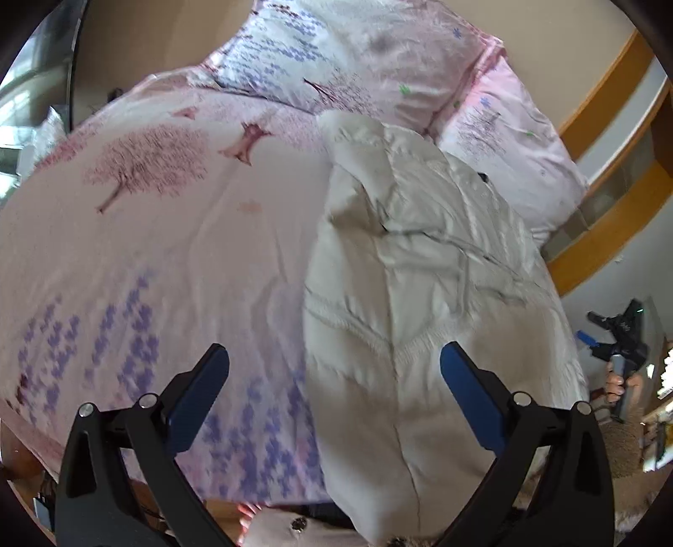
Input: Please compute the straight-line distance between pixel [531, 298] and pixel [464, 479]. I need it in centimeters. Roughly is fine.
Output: Around 30 cm.
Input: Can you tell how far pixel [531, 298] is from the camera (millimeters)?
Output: I'd say 292 mm.
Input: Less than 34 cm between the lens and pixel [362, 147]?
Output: Yep
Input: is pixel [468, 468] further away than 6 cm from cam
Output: Yep
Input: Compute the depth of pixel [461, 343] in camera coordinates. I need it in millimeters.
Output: The depth is 150 mm.
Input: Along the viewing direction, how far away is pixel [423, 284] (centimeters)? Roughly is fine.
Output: Close to 18 cm.
